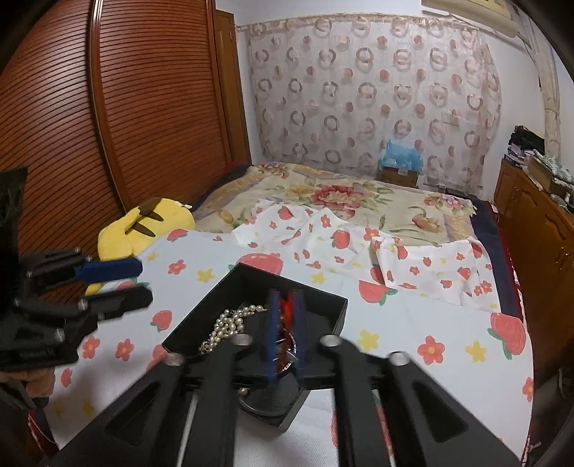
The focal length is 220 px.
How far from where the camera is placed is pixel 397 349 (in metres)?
0.193

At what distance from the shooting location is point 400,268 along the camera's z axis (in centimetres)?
60.9

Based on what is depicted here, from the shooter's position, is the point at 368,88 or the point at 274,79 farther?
the point at 274,79

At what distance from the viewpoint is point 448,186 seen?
4.908 ft

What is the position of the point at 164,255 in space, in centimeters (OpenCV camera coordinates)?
(-22.6, 2.4, 36.8)

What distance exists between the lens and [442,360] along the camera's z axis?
0.550ft

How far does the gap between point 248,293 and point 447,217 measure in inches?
41.03

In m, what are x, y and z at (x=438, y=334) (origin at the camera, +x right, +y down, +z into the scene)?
(0.176, 0.106, 0.194)

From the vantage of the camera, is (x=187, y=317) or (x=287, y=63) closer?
(x=187, y=317)

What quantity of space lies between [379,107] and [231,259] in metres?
1.830

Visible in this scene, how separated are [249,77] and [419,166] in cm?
178.7

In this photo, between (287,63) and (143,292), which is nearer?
(143,292)

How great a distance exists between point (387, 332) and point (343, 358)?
0.183 m

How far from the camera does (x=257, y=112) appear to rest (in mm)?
1963

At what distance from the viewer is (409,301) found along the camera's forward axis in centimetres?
23.8

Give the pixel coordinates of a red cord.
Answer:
[287,309]

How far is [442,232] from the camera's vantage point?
30.71 inches

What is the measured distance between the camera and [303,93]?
1663mm
